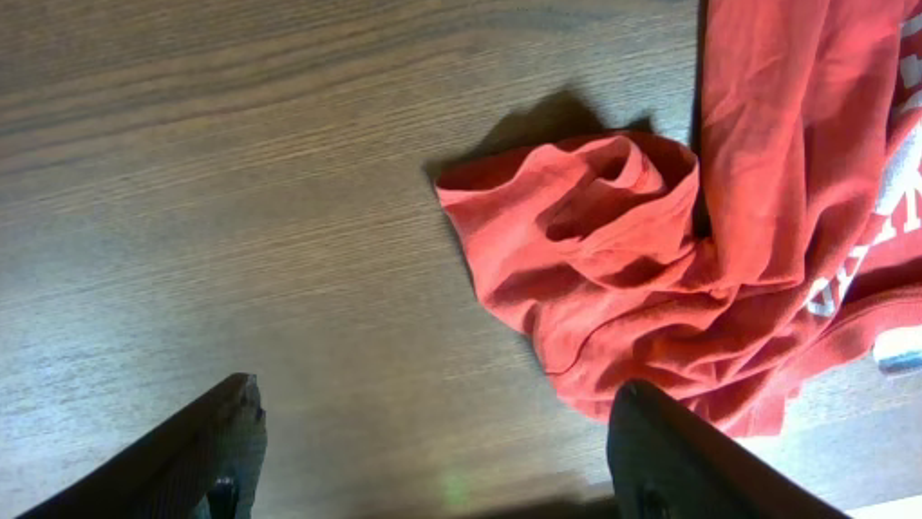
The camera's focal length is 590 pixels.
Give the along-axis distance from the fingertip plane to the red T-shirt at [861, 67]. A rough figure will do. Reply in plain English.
Around 0.20 m forward.
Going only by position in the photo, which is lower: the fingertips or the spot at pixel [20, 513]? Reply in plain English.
The spot at pixel [20, 513] is lower in the photo.
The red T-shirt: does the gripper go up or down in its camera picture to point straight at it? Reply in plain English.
Shift up.
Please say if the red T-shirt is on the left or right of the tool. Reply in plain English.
Right, I think.
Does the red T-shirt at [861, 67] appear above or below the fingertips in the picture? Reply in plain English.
In the picture, the red T-shirt at [861, 67] is above the fingertips.
